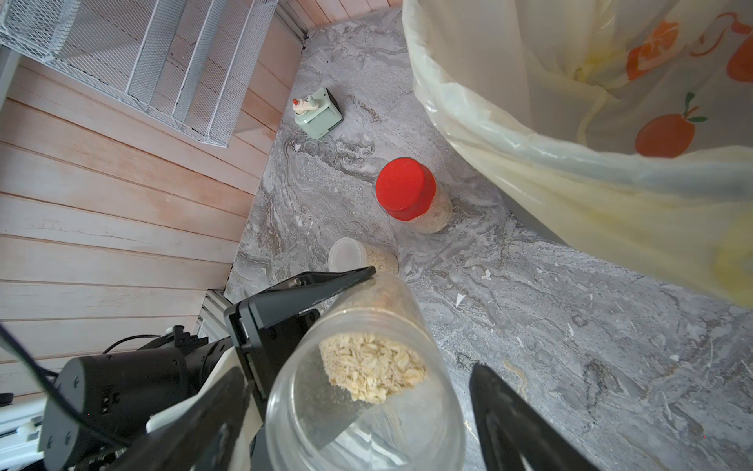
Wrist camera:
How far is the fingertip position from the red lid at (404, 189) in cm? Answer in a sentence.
I'd put it at 24.2 cm.
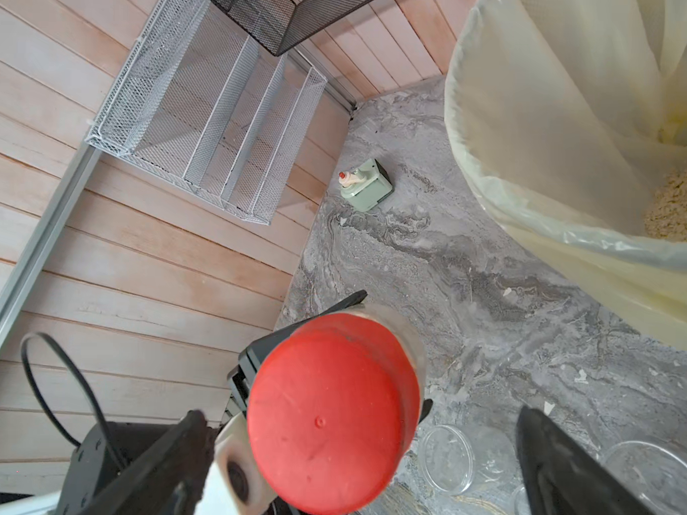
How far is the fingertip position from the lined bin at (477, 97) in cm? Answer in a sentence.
I'd put it at 21.3 cm.
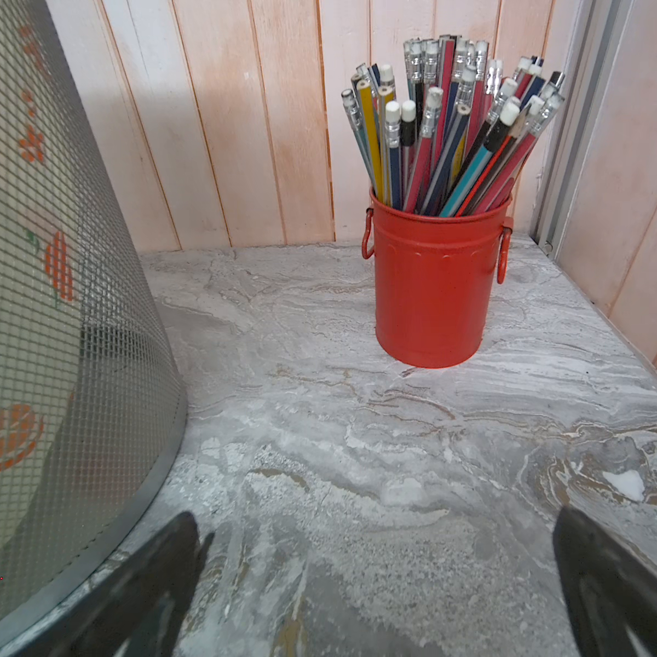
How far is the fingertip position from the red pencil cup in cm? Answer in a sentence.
I'd put it at 17.6 cm.
